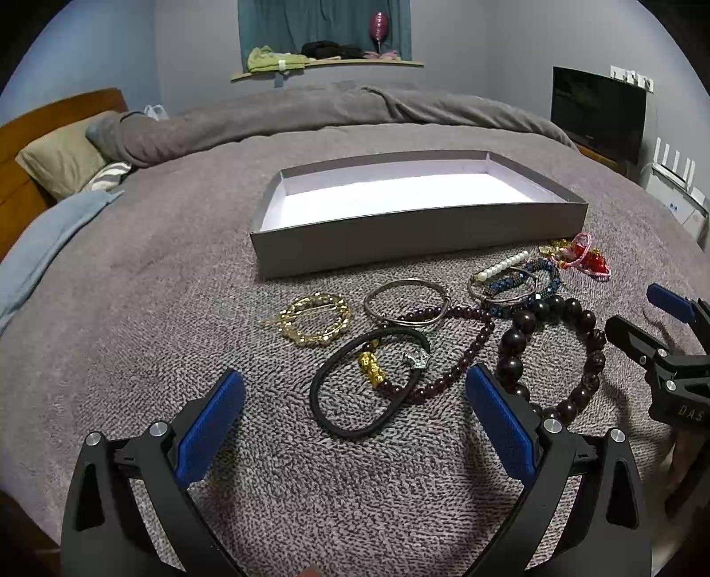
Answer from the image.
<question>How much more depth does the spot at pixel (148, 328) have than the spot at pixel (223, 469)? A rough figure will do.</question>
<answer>About 0.04 meters</answer>
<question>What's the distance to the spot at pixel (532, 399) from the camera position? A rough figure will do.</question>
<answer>About 0.11 meters</answer>
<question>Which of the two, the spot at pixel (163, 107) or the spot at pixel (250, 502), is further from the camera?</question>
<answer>The spot at pixel (163, 107)</answer>
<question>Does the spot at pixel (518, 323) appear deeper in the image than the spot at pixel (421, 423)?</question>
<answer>Yes</answer>
